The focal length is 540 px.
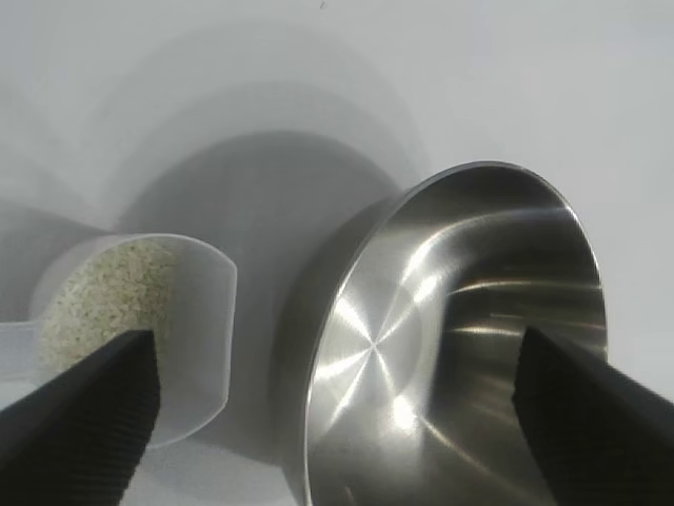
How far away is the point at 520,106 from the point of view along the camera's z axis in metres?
0.43

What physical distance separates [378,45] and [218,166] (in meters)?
0.14

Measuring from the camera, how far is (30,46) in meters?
0.23

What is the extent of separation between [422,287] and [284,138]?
12.6 centimetres

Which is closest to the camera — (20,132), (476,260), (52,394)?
(52,394)

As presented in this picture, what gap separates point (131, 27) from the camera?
26.0cm

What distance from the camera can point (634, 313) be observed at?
20.03 inches

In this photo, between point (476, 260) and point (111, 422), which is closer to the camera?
point (111, 422)

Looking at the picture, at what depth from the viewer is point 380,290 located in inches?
13.24

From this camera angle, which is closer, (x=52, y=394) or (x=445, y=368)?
(x=52, y=394)

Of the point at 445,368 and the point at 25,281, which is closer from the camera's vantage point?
the point at 25,281

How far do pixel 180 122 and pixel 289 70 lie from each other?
74 mm

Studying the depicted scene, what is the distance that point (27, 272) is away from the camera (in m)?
0.24

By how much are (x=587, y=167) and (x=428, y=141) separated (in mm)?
184

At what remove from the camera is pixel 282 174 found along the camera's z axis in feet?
1.02

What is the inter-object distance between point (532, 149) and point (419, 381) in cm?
20.9

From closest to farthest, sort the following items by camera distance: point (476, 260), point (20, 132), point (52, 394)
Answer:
point (52, 394) → point (20, 132) → point (476, 260)

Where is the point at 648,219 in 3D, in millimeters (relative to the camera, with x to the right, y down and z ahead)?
(297, -19, 535)

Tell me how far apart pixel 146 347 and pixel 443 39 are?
338 mm

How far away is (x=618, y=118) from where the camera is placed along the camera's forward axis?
0.51m

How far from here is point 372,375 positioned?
347mm

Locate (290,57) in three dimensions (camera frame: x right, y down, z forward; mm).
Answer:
(-31, -104, 313)

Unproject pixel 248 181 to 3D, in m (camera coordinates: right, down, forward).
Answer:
(-0.053, -0.031, 0.299)
